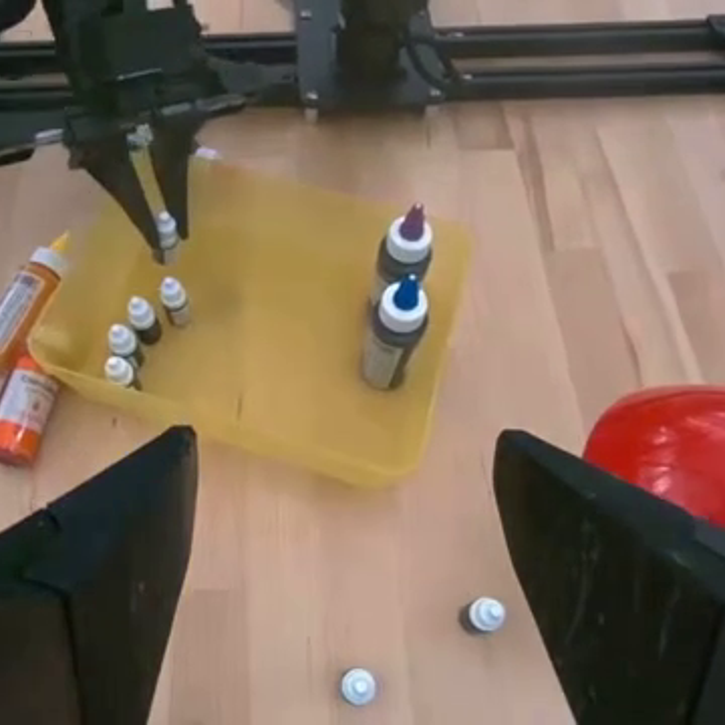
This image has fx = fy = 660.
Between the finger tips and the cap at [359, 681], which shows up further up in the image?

The finger tips

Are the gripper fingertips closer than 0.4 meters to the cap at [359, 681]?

Yes

